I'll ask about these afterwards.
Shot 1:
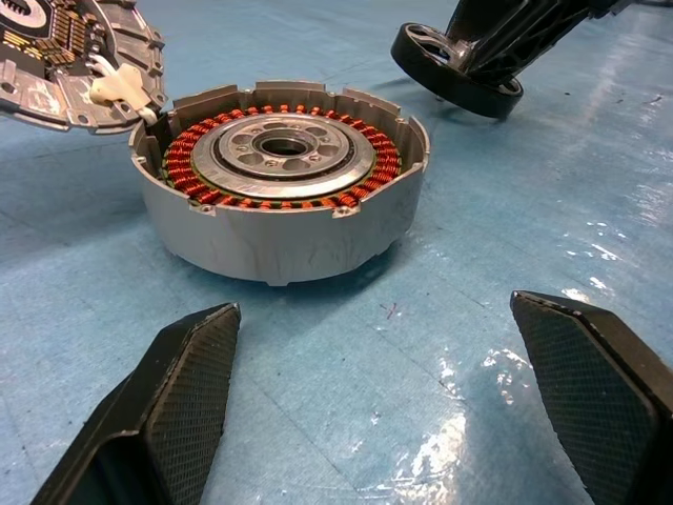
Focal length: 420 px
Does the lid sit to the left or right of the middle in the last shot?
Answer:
left
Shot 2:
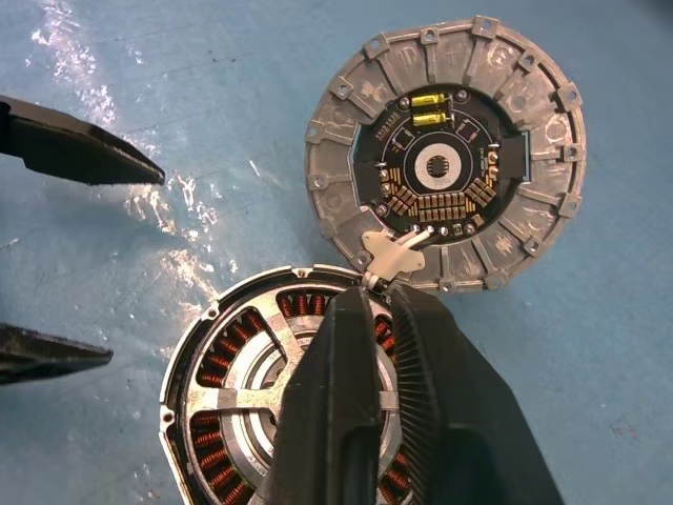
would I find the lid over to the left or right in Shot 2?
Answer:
right
